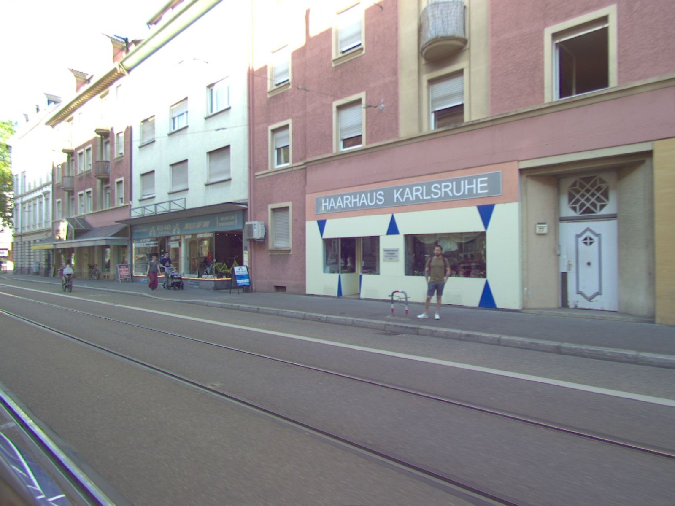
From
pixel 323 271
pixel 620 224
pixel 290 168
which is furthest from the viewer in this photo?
pixel 290 168

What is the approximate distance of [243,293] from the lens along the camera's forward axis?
18590 mm

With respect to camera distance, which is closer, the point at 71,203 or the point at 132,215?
the point at 132,215

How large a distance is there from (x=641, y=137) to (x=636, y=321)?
3.77 m

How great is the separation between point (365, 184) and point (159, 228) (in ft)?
50.6

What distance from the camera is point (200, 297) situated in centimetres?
1862

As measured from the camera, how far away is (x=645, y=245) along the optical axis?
8749 millimetres

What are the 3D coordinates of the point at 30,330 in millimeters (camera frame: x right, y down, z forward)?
(-6823, 1672, 9685)

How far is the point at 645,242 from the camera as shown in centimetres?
878

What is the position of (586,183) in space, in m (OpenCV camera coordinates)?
(6.10, -1.65, 10.02)

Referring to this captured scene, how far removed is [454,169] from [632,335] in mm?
5930

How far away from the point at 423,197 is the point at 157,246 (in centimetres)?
2166

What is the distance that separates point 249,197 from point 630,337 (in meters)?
14.7

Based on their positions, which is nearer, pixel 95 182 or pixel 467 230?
pixel 467 230

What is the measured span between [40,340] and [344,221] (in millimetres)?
8882

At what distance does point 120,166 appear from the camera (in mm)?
28652

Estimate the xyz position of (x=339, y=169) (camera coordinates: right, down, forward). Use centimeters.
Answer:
(9, -281, 1462)

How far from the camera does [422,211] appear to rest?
40.3ft

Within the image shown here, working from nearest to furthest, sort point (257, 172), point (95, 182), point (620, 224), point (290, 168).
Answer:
point (620, 224), point (290, 168), point (257, 172), point (95, 182)

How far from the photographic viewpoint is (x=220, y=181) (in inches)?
799

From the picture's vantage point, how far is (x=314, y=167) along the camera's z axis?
51.0 ft

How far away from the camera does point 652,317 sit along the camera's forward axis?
8.56 meters

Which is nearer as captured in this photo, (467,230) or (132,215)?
(467,230)
